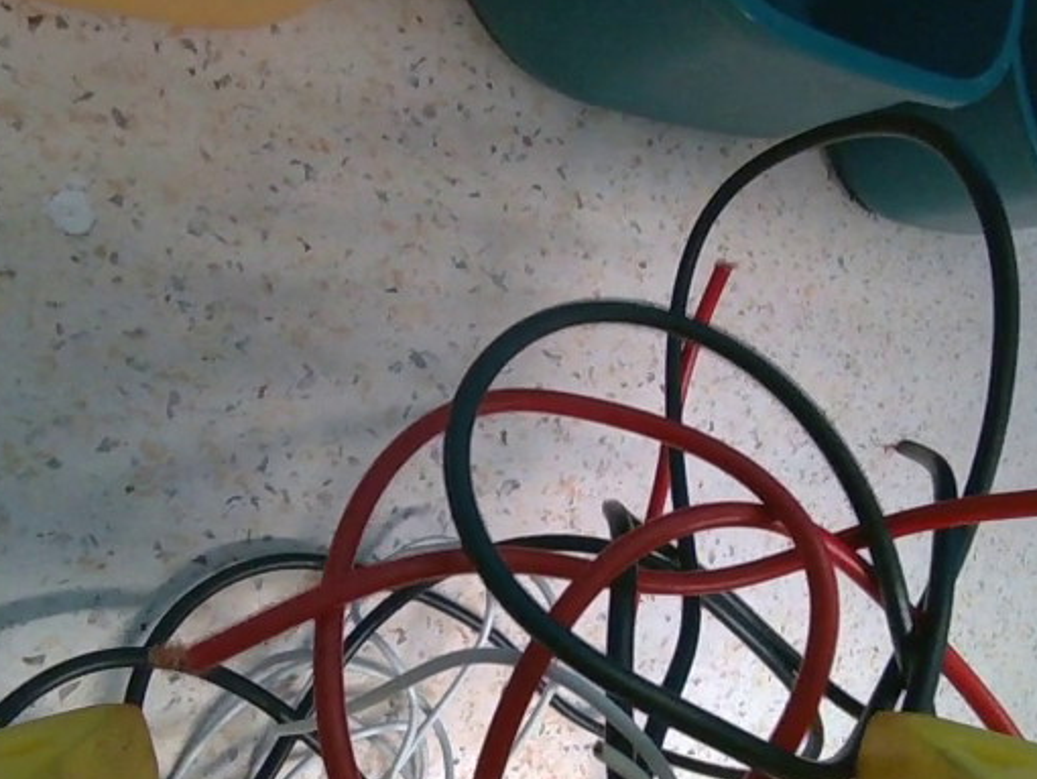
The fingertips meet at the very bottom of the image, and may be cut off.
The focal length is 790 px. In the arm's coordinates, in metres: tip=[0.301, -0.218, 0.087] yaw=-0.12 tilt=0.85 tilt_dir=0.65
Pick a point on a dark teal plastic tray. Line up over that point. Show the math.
Dark teal plastic tray: pixel (743, 55)
Where the gripper would land: (256, 665)
Error right in the picture ≈ 0.077 m
Error up in the picture ≈ 0.123 m
Picture right, in the arm's axes = (cos(yaw), sin(yaw)) = (cos(-0.12), sin(-0.12)) = (0.993, -0.120)
Picture up, in the arm's axes = (-sin(yaw), cos(yaw)) = (0.120, 0.993)
Move = error right × picture right + error up × picture up = 0.077 × (0.993, -0.120) + 0.123 × (0.120, 0.993) = (0.091, 0.113) m
New position = tip + move = (0.301, -0.218) + (0.091, 0.113) = (0.392, -0.105) m
Distance to move = √(0.091² + 0.113²) = 0.145 m
Lined up before moving (within 0.02 m)? 0.145 ≥ 0.02, so no
